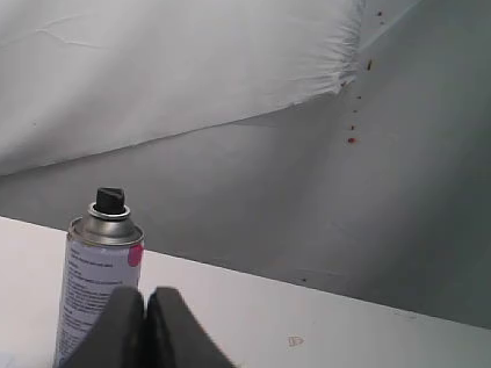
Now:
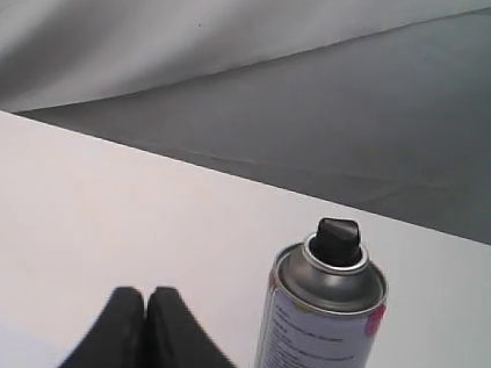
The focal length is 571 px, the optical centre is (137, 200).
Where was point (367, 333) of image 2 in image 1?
[130, 263]
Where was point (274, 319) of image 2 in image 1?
[69, 261]
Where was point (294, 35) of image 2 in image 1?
[110, 135]
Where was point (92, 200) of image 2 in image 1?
out of view
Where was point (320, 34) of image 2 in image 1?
[130, 135]
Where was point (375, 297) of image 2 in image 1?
[135, 237]
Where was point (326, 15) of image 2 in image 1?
[133, 121]
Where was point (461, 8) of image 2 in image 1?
[226, 120]
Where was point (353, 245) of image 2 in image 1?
[120, 204]
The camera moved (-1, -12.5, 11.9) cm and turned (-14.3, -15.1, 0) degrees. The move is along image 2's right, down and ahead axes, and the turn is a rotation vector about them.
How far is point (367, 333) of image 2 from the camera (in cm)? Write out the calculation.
In image 1: (130, 263)
Lens distortion: small
Corrected for the turn = (130, 263) rotated by (14.3, 15.1, 0) degrees = (285, 119)
Parallax in y = 119 - 333 = -214 px
Pixels from centre = 119 - 200 = -81 px
Depth = (focal length · move down - pixels from centre · move ahead) / parallax = (571 · (-12.5) - (-81) · 11.9) / (-214) = (-7137.5 - (-963.9)) / (-214) = -6173.6 / (-214) = 28.8 cm
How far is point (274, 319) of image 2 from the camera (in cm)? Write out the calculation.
In image 1: (69, 261)
Lens distortion: small
Corrected for the turn = (69, 261) rotated by (14.3, 15.1, 0) degrees = (221, 117)
Parallax in y = 117 - 319 = -202 px
Pixels from centre = 117 - 200 = -83 px
Depth = (focal length · move down - pixels from centre · move ahead) / parallax = (571 · (-12.5) - (-83) · 11.9) / (-202) = (-7137.5 - (-987.7)) / (-202) = -6149.8 / (-202) = 30.4 cm
